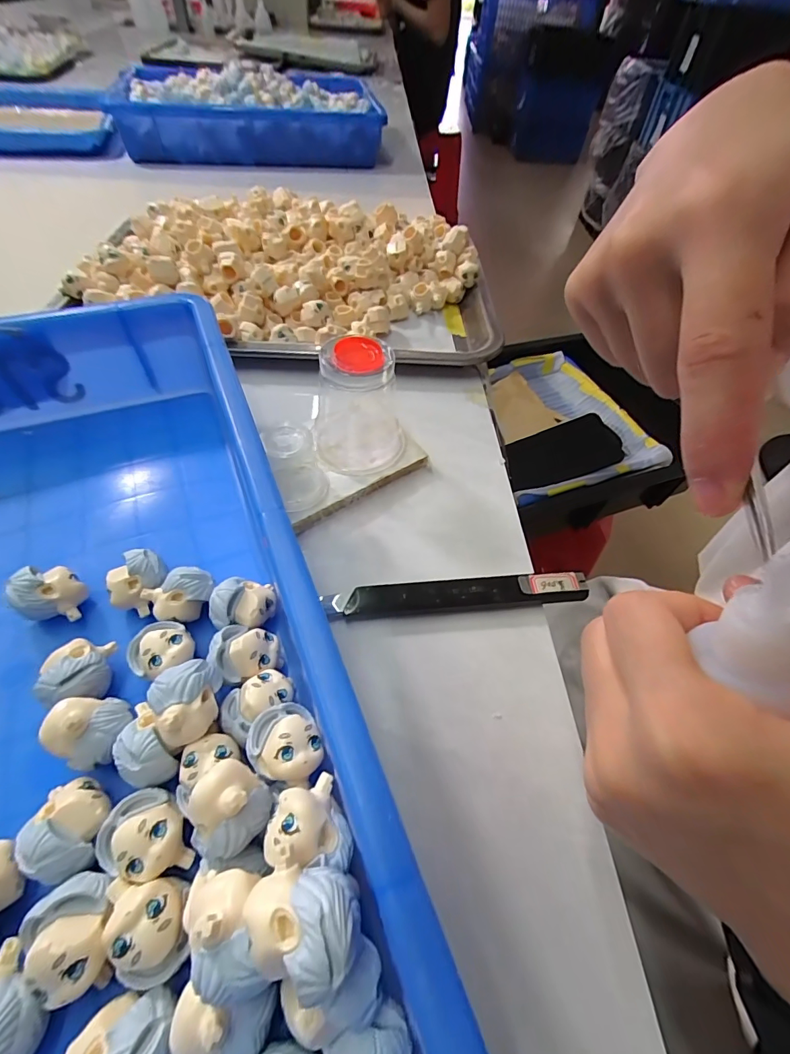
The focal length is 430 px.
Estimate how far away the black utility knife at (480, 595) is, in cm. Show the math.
Opposite edges: (342, 604), (587, 585)
Real span across the view ≈ 12.2 cm
Span in pixels = √((587 - 342)² + (604 - 585)²) = 246 px
Depth = focal length · real span / span in pixels = 430 · 12.2 / 246 = 21.3 cm
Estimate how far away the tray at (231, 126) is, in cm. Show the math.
Opposite edges: (109, 111), (386, 124)
Real span across the view ≈ 40.1 cm
Span in pixels = √((386 - 109)² + (124 - 111)²) = 277 px
Depth = focal length · real span / span in pixels = 430 · 40.1 / 277 = 62.2 cm
